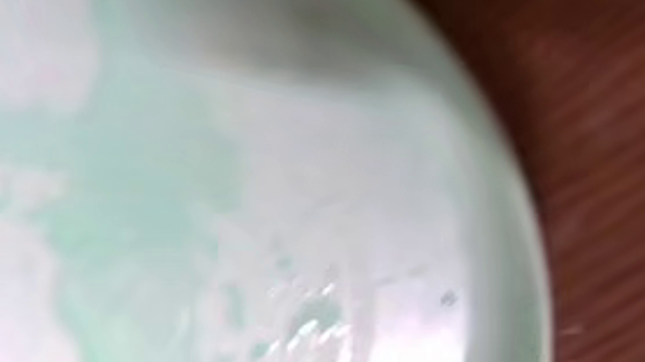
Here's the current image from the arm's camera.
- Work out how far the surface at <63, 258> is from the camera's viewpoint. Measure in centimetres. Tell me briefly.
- Estimated at 18 cm.
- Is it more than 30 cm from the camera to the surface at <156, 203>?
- no
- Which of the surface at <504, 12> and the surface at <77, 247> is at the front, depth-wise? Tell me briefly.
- Should be the surface at <504, 12>.
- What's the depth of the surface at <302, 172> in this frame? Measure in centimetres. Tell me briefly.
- Approximately 17 cm.
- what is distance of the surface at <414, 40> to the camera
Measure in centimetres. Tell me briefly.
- 15 cm, roughly.
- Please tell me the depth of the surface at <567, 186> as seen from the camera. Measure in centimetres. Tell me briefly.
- It's about 16 cm away.
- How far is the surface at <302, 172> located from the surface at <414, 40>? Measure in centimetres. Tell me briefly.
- Straight line: 4 cm.
